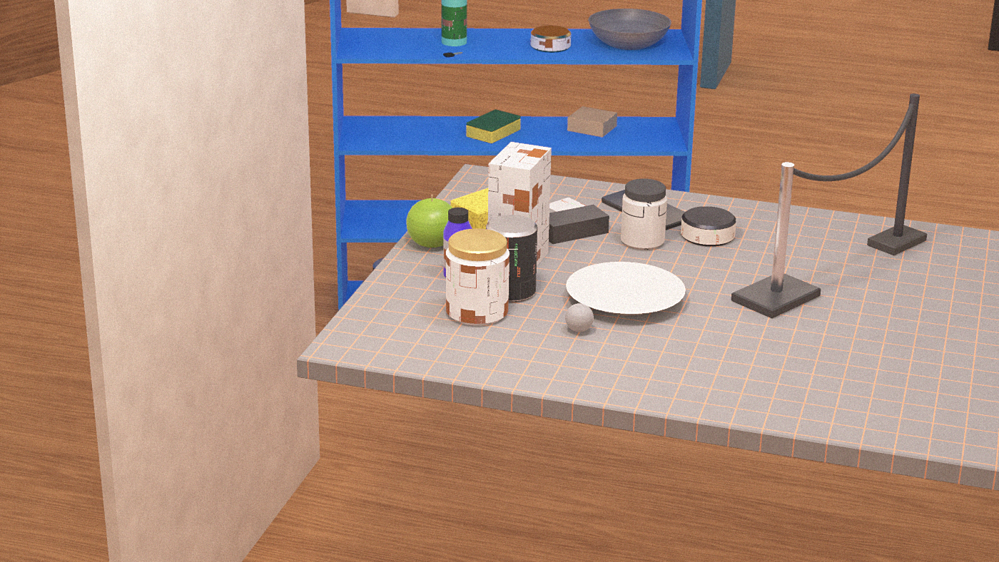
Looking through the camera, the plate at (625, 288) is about 8.5 ft away.
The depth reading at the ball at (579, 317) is 8.0 ft.
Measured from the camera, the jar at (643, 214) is 8.8 ft away.
